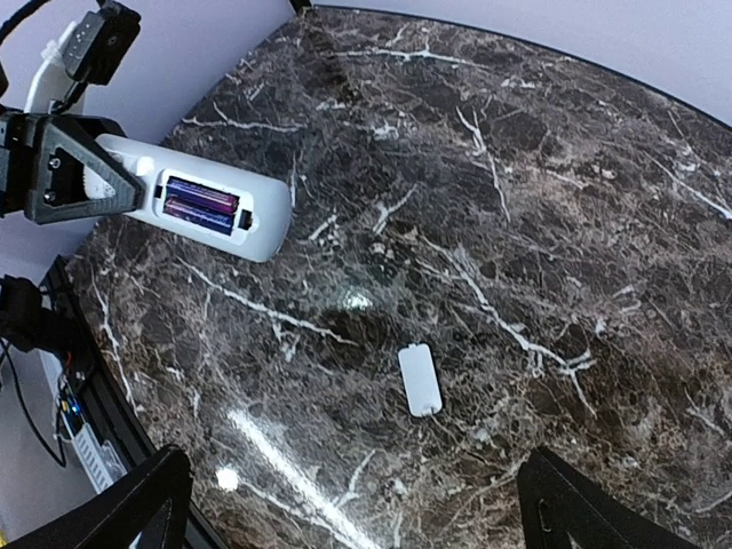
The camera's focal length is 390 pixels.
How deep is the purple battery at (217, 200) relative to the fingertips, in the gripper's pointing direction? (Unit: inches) 4.9 inches.
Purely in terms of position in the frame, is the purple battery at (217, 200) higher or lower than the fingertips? Higher.
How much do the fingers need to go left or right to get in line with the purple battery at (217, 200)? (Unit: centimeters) Left: 7.1 centimeters.
